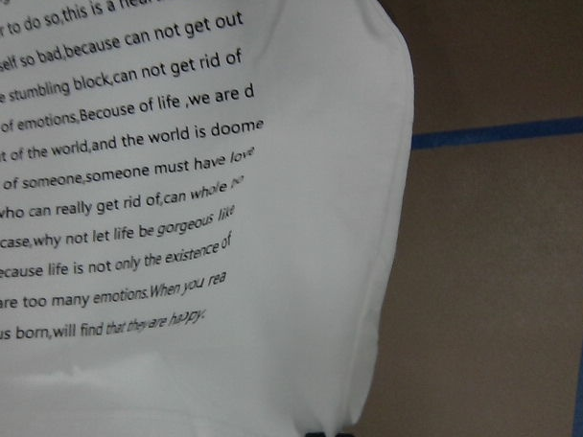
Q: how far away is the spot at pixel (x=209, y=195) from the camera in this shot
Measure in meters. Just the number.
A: 0.220
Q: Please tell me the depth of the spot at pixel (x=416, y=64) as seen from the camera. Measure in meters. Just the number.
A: 0.275
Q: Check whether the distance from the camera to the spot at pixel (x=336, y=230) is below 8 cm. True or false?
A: false
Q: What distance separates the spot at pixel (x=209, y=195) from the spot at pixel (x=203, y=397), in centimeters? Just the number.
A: 10.0
